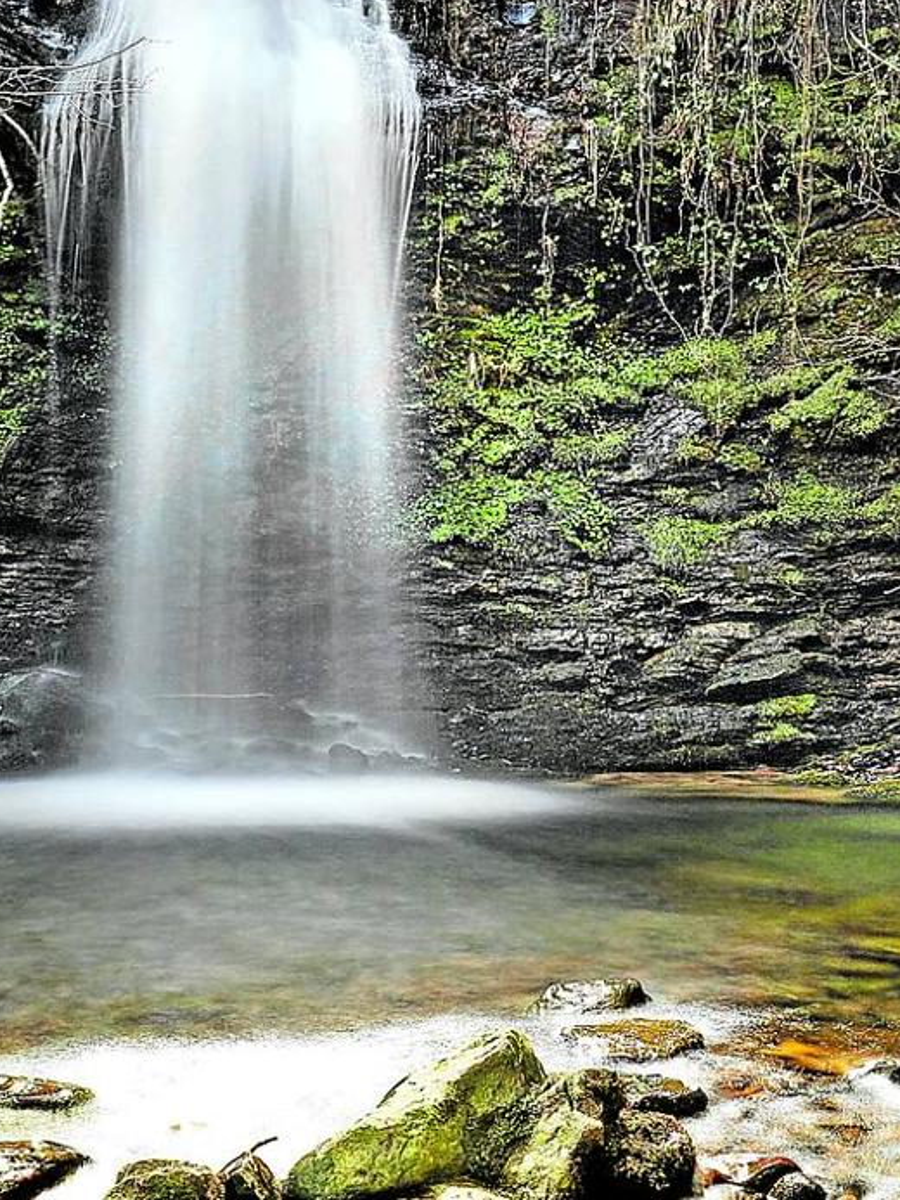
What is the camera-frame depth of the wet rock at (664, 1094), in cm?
267.8
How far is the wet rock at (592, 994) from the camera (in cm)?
344.7
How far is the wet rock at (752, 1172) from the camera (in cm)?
232.8
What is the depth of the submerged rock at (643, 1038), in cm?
312.1
